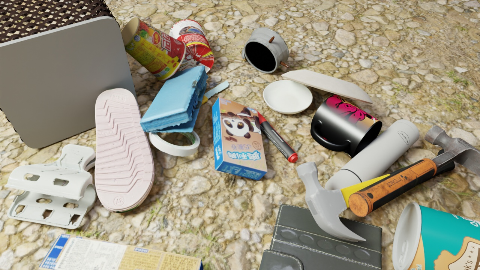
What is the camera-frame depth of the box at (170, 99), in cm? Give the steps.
Edge pixels: (203, 65), (144, 130)
Physical size across the line of sight ≈ 17.5 cm
Apparent size = √((203 - 144)² + (130 - 65)²) = 88 px
Focal length ≈ 340 px
Depth = focal length · physical size / apparent size = 340 · 17.5 / 88 = 67.6 cm
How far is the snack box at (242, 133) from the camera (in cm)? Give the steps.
Edge pixels: (236, 102), (240, 176)
Physical size across the line of sight ≈ 13.5 cm
Apparent size = √((240 - 236)² + (176 - 102)²) = 74 px
Depth = focal length · physical size / apparent size = 340 · 13.5 / 74 = 62.0 cm
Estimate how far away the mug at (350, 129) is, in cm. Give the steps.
Edge pixels: (316, 110), (371, 142)
Physical size across the line of sight ≈ 11.6 cm
Apparent size = √((371 - 316)² + (142 - 110)²) = 64 px
Depth = focal length · physical size / apparent size = 340 · 11.6 / 64 = 61.6 cm
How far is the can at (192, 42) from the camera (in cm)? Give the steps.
Edge pixels: (193, 20), (207, 72)
Physical size across the line of sight ≈ 12.8 cm
Apparent size = √((207 - 193)² + (72 - 20)²) = 54 px
Depth = focal length · physical size / apparent size = 340 · 12.8 / 54 = 80.6 cm
